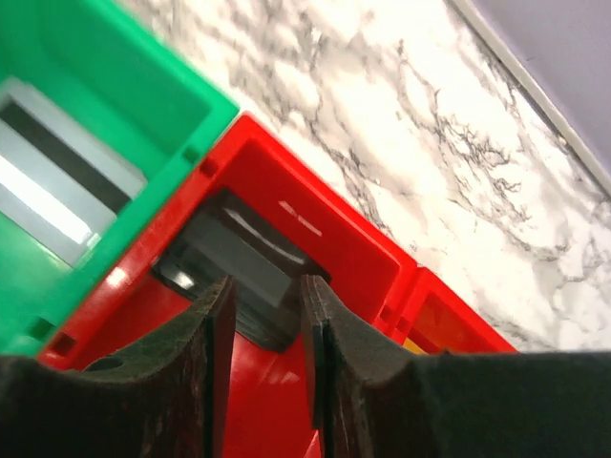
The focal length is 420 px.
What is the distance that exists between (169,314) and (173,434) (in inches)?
7.21

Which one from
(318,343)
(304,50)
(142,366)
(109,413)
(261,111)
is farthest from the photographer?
(304,50)

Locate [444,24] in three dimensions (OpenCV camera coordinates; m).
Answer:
(0.126, -0.187, 0.381)

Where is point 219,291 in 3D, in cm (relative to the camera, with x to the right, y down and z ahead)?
(-2.6, 1.8, 12.1)

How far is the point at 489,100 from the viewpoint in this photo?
15.36 inches

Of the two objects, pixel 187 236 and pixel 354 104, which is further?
pixel 354 104

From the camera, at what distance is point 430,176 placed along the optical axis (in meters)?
0.34

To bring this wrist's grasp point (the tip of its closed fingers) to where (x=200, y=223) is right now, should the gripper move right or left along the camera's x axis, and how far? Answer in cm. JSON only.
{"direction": "left", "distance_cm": 4.8}

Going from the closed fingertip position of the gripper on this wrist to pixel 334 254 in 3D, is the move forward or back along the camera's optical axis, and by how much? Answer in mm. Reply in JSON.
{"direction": "forward", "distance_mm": 95}

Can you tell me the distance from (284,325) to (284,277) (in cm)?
3.0

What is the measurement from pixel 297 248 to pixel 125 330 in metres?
0.11

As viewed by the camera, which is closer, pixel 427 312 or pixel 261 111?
pixel 427 312

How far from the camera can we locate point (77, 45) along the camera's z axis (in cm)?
20.0

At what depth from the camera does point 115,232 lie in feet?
0.52

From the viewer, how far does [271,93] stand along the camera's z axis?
290 millimetres

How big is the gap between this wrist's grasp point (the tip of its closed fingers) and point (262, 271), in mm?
105

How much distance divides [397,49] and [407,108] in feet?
0.17

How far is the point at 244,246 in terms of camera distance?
25.0 centimetres

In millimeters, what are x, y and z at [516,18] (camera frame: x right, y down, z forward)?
(202, -201, 402)

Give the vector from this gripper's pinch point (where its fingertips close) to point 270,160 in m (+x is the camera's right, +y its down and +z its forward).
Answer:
(-0.004, -0.052, 0.047)

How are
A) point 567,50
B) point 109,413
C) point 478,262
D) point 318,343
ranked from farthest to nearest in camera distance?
point 567,50
point 478,262
point 318,343
point 109,413

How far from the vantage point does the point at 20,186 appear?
209 millimetres

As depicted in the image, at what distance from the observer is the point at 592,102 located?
42.2 cm

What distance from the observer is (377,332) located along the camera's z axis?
0.307ft

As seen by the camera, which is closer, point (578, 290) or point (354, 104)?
point (354, 104)

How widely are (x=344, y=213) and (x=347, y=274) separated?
5.9 centimetres

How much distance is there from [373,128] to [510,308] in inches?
7.56
